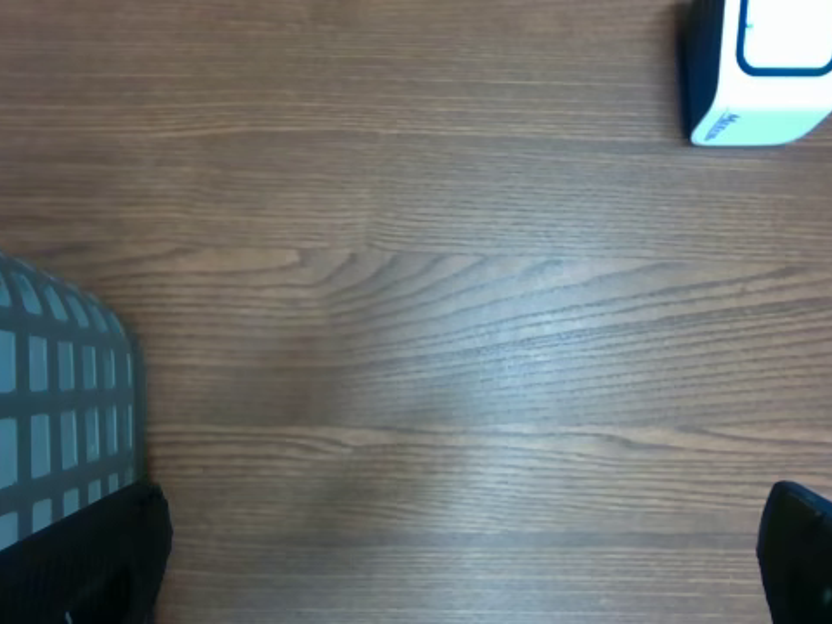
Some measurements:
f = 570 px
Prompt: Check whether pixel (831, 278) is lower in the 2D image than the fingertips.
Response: No.

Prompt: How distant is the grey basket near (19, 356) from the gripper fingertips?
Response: About 8.9 inches.

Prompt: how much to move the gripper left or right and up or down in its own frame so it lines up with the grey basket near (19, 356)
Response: Left 7.1 inches and down 1.8 inches.

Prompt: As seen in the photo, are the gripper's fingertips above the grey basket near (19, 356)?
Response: No.

